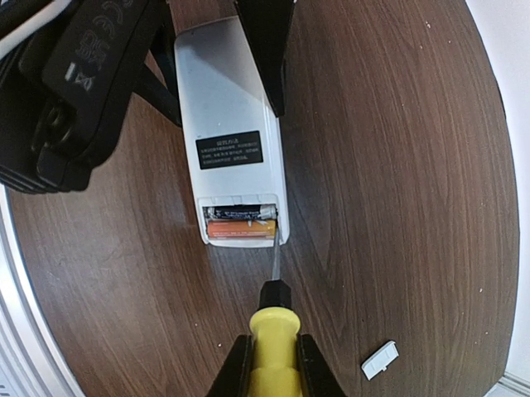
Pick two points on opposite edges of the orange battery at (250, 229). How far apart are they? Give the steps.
Physical size ≈ 4.1 cm
Endpoints: (207, 229), (275, 229)
Size in pixels = 275 - 207 = 68 px
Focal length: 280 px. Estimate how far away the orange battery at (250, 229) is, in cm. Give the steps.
Depth = focal length * physical size / size in pixels = 280 * 4.1 / 68 = 16.9 cm
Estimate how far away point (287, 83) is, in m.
0.245
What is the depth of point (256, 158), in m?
0.144
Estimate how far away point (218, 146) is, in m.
0.146
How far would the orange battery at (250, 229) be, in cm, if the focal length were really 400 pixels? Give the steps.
Depth = focal length * physical size / size in pixels = 400 * 4.1 / 68 = 24.1 cm
